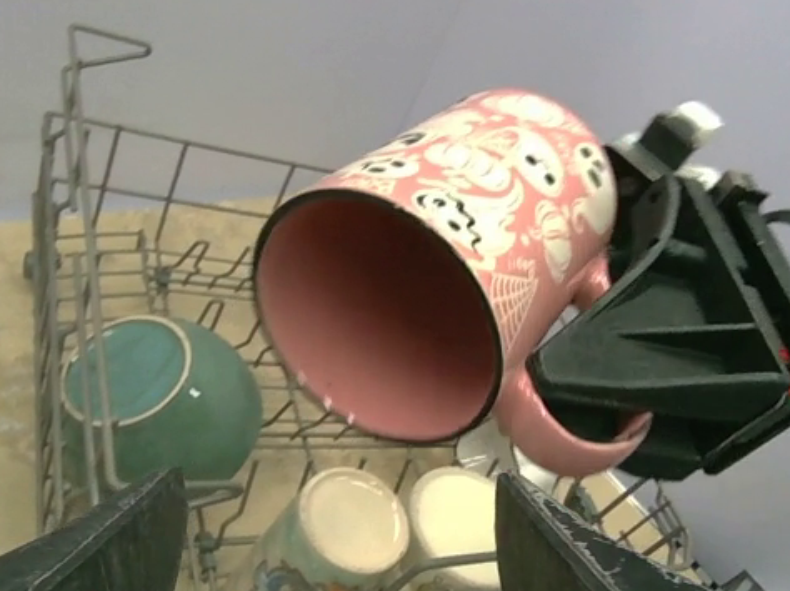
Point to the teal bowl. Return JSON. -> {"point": [159, 397]}
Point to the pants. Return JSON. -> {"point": null}
